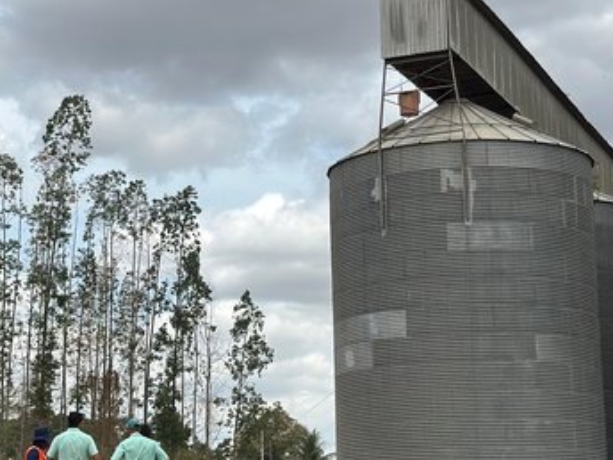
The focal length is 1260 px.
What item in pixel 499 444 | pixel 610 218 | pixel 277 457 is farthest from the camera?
pixel 277 457

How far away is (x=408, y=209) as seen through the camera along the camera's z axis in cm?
2616

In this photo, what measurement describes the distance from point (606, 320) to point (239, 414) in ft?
84.4

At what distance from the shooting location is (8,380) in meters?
46.7

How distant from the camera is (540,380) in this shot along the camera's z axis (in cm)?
2538

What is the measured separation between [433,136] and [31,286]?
2427 centimetres

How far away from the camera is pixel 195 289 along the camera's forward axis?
54045mm

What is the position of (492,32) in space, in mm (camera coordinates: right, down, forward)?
(4405, -4684, 30475)

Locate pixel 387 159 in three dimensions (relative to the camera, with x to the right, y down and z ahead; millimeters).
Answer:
(1688, -1477, 26703)

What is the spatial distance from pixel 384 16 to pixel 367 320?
6892 mm

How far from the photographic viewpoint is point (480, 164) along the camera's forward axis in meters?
26.1

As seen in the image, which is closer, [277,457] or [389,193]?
[389,193]

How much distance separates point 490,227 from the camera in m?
25.8

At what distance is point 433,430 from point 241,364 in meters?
32.5

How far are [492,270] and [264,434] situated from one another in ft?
113

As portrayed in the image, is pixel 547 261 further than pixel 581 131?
No

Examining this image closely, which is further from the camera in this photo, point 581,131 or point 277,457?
point 277,457

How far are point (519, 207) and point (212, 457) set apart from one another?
113 ft

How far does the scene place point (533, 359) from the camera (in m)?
25.4

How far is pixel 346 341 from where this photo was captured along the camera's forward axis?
2685 centimetres

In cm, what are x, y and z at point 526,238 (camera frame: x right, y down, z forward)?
(441, 16, 2594)

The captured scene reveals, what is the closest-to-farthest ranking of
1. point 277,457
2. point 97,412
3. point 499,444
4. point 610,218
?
point 499,444 → point 610,218 → point 97,412 → point 277,457

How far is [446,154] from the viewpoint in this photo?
26.1 metres
